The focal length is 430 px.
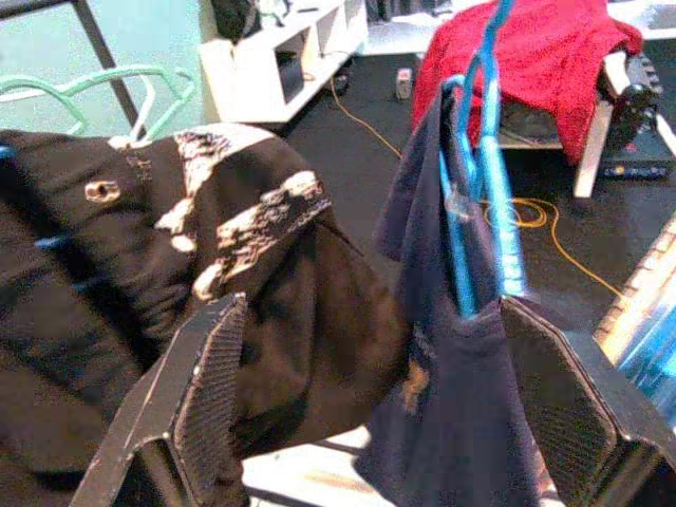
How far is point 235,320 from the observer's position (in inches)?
3.99

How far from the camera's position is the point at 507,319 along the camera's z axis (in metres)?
0.11

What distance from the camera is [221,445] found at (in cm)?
8.4

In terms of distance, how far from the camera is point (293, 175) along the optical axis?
256 mm

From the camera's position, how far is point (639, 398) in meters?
0.07

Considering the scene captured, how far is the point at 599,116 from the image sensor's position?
117.2 cm

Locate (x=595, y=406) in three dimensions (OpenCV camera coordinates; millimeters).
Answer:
(43, 27, 71)

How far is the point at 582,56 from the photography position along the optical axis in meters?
1.12

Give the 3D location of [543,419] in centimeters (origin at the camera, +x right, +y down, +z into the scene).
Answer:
(4.3, 3.7, 8.9)

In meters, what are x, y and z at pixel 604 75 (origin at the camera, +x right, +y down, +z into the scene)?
(0.691, -0.442, 1.106)

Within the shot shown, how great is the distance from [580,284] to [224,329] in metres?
1.08

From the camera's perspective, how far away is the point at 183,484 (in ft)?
0.23

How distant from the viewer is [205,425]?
7.8cm
